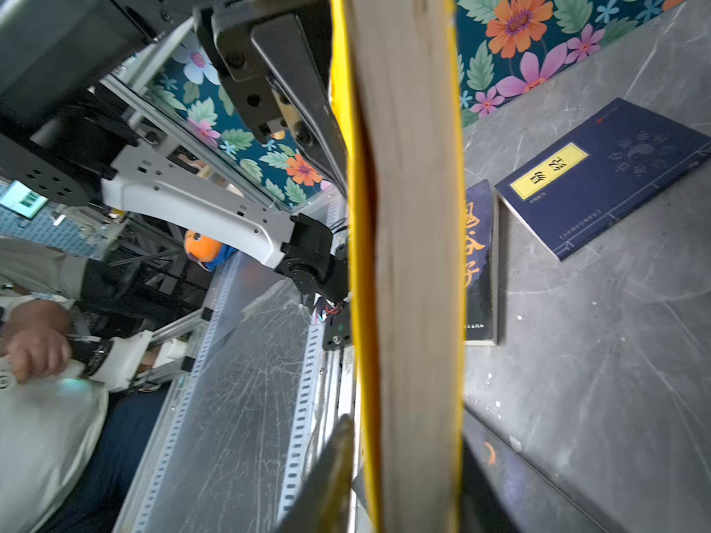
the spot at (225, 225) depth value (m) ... 0.394
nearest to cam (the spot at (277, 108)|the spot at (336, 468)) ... spot at (336, 468)
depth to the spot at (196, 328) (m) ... 0.862
